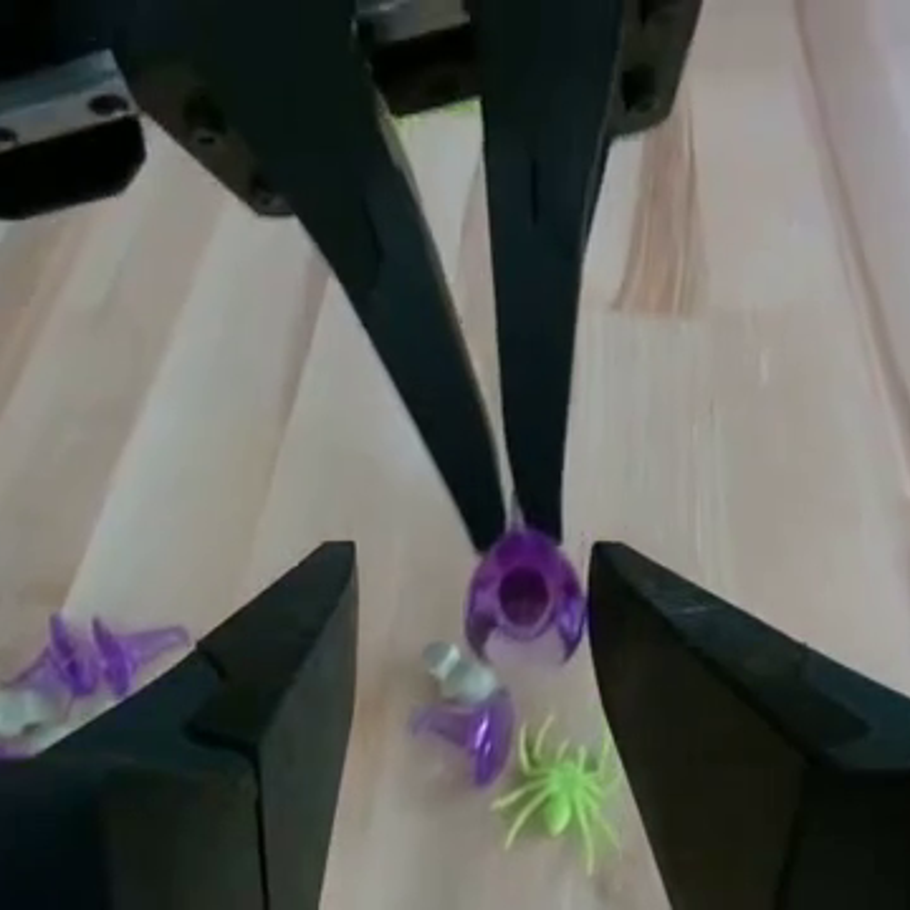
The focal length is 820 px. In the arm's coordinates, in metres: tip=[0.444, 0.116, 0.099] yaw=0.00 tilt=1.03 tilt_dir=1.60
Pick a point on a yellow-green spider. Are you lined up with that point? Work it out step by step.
Yellow-green spider: pixel (567, 784)
Going straight down, the gripper lands at: (494, 588)
Error right in the image ≈ 0.020 m
Error up in the image ≈ 0.003 m
Image right, in the arm's axes = (cos(yaw), sin(yaw)) = (cos(0.00), sin(0.00)) = (1.000, 0.000)
Image up, in the arm's axes = (-sin(yaw), cos(yaw)) = (0.000, 1.000)
Move = error right × image right + error up × image up = 0.020 × (1.000, 0.000) + 0.003 × (0.000, 1.000) = (0.020, 0.003) m
New position = tip + move = (0.444, 0.116) + (0.020, 0.003) = (0.464, 0.119) m
Distance to move = √(0.020² + 0.003²) = 0.02022 m
Lined up (within 0.02 m)? 0.02022 ≥ 0.02, so no
